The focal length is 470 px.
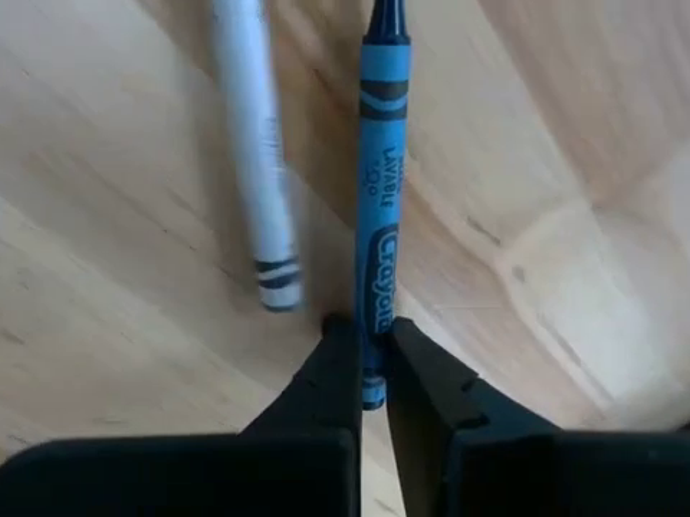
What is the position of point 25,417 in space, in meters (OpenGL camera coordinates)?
(-0.077, -0.038, -0.110)

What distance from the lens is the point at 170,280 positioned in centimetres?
9.8

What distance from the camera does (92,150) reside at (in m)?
0.08

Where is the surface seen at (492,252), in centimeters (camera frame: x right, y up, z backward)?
(3.4, 0.1, -10.8)

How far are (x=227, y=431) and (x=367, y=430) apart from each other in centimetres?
3.9

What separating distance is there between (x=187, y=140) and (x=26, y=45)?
28 millimetres

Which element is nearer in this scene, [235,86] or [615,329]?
[235,86]

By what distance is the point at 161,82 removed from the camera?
79 mm

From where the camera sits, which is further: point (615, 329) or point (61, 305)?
point (615, 329)

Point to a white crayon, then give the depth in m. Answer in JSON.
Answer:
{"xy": [256, 158], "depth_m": 0.081}

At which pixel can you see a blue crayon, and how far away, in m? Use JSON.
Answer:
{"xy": [380, 216], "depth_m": 0.089}

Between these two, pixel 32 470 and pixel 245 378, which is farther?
pixel 245 378

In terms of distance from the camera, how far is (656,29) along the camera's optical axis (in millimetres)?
88

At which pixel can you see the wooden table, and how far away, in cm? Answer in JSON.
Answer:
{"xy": [40, 216], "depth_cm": 8.6}

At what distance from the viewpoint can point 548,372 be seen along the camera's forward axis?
0.13 meters

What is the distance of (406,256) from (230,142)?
0.04 m

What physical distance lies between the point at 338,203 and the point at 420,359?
0.116 ft

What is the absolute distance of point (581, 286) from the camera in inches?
4.65

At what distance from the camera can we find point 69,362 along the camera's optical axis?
4.10 inches

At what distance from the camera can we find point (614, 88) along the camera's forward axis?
9.3 centimetres
